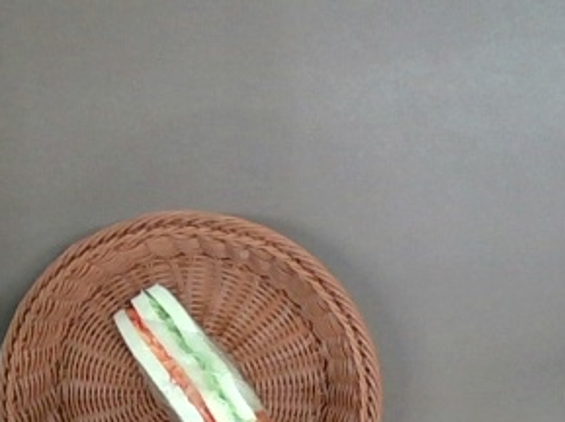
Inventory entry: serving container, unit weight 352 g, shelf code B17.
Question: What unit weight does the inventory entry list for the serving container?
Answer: The entry lists a unit weight of 352 g.

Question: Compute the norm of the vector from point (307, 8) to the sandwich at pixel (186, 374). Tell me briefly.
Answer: The distance separating point (307, 8) and the sandwich at pixel (186, 374) is roughly 29.3 cm.

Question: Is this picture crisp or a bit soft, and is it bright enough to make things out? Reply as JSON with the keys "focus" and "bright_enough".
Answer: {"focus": "a bit soft", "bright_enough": true}

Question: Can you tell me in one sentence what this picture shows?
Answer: A sandwich with green and reddish-orange fillings lies in a round brown wicker basket on a plain grey surface.

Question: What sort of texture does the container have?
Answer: It has a woven wicker texture, with strands fanning out across its base.

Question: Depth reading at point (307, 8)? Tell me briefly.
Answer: The distance from the camera to point (307, 8) is 60.2 cm.

